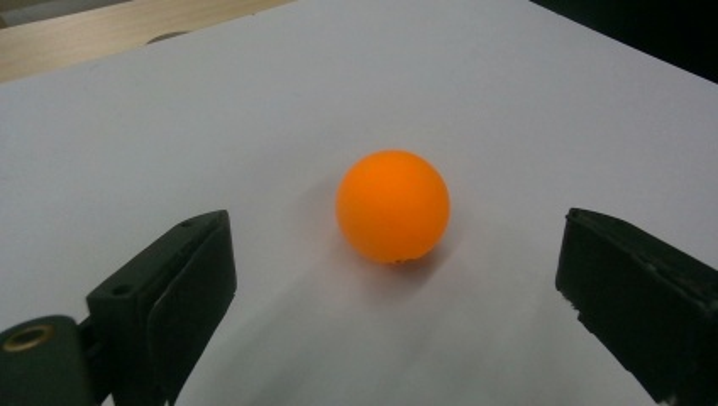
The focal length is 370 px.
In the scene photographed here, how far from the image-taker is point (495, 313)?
0.132m

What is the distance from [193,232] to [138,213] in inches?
3.33

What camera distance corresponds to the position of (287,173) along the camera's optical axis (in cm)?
16.3

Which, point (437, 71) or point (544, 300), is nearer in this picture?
point (544, 300)

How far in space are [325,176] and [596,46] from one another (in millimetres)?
243

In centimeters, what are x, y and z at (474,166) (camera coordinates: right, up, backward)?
(5.6, 1.8, -17.9)

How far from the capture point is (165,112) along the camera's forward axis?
0.179 metres

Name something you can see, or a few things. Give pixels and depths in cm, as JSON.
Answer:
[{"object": "orange ball", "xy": [393, 205], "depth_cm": 11.6}]

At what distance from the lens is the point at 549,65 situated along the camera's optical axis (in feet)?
0.809

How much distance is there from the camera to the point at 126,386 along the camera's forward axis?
2.41 inches

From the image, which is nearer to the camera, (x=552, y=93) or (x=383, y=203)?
(x=383, y=203)

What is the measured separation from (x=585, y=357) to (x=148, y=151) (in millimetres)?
192

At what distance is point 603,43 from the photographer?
10.81 inches

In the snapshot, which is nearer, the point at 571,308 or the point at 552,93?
the point at 571,308

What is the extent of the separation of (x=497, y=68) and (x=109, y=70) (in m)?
0.227

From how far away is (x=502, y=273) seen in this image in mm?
143

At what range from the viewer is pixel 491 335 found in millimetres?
127

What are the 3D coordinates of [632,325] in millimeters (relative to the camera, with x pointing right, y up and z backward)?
(46, -21, -61)
